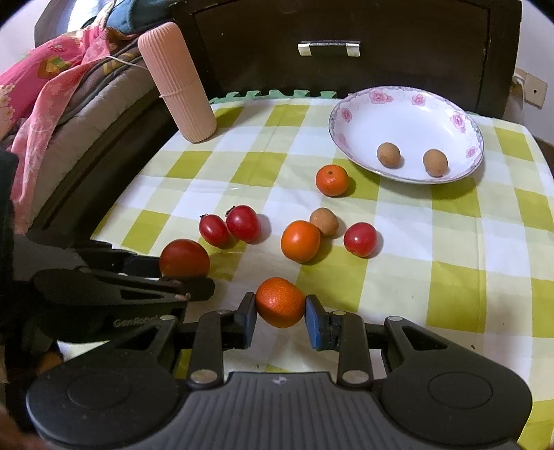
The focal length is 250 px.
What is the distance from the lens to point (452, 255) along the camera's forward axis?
0.19 meters

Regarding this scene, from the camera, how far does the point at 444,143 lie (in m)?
0.25

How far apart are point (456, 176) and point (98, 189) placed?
46.2cm

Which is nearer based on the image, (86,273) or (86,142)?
(86,273)

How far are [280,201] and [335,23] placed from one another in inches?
10.89

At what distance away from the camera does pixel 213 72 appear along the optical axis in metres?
0.41

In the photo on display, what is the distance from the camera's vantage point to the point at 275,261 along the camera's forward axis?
0.766 feet

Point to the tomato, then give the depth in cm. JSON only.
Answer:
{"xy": [184, 258], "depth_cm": 19.8}

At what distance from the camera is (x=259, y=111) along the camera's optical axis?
14.81 inches

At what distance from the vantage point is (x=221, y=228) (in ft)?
0.79

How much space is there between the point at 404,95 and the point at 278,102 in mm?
199

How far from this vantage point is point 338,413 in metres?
0.04

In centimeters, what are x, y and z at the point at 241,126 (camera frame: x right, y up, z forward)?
(-5.5, 17.2, 36.3)

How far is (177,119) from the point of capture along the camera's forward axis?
328 mm

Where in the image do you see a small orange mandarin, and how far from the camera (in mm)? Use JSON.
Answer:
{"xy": [279, 302], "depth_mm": 135}

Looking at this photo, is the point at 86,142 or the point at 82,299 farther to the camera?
the point at 86,142

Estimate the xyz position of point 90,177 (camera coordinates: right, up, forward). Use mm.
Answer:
(-285, 95, 307)

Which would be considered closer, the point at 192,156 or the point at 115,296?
the point at 115,296

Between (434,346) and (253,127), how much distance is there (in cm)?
36.0
